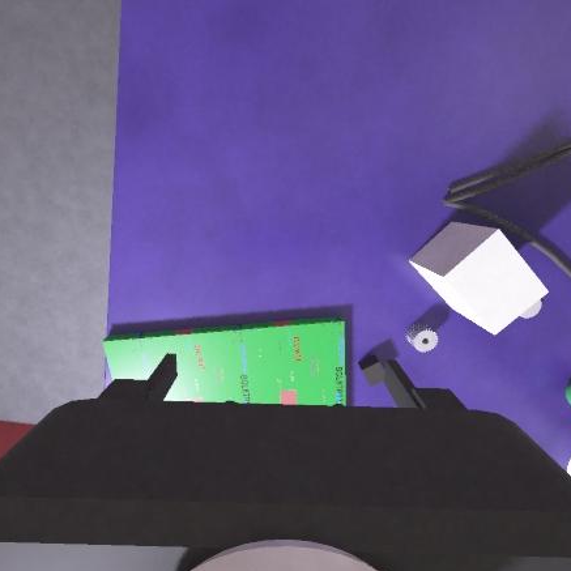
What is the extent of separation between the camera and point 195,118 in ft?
0.784

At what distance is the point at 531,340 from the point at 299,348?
0.252m

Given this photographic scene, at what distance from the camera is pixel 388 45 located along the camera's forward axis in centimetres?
23.1

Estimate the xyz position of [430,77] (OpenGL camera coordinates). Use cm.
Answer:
(12.2, 17.5, -24.0)

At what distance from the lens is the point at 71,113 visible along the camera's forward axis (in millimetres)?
981

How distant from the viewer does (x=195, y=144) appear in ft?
0.805

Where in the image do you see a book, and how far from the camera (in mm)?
[242,361], 301 mm

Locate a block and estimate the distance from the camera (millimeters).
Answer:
(373, 370), 308 millimeters

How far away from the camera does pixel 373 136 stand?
9.91 inches

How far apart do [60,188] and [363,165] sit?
4.060ft

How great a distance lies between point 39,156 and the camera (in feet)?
3.337

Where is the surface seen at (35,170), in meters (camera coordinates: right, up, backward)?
(-0.918, 0.424, -1.031)

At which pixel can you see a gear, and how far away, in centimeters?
[421,337], 29.7 centimeters

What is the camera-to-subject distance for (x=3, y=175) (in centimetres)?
103.0

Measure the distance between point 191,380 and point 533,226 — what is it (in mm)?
372

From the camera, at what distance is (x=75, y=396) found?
52.29 inches

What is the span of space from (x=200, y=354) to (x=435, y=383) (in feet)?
0.850
